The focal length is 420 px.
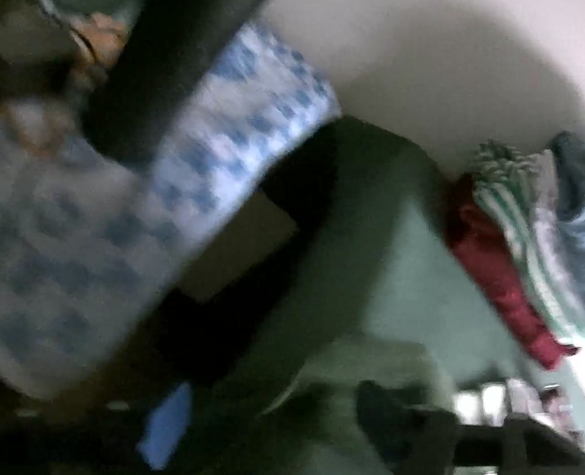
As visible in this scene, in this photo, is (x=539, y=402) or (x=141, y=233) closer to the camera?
(x=141, y=233)

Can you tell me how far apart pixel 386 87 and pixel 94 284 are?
441 millimetres

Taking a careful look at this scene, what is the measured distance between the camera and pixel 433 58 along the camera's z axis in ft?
1.535

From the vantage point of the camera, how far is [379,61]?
49.6cm

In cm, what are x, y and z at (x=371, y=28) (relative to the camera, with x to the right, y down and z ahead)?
(9.9, -26.3, 47.6)

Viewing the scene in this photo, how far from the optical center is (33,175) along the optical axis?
7.99 inches

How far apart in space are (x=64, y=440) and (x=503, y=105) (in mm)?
541

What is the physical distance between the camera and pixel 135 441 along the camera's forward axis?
7.8cm

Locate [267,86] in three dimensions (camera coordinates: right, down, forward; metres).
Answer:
(-0.023, -0.146, 0.389)

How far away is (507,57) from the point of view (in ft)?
1.401

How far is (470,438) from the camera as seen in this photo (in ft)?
0.275

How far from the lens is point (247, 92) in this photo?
366 mm

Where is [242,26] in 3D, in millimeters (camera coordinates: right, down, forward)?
(-23, -105, 188)

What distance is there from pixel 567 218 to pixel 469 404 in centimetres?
19.9

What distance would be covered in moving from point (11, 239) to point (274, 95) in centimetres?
27.8

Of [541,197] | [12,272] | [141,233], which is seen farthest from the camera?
[541,197]

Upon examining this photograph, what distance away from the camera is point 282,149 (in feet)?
1.205

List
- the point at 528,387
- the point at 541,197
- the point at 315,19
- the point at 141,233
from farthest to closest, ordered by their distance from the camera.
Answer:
the point at 315,19, the point at 528,387, the point at 541,197, the point at 141,233

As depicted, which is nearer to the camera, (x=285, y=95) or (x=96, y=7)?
(x=96, y=7)

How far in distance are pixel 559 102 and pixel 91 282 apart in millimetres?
525

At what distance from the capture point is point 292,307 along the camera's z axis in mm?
332

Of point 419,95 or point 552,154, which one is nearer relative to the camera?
point 552,154

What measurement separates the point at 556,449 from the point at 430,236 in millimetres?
368
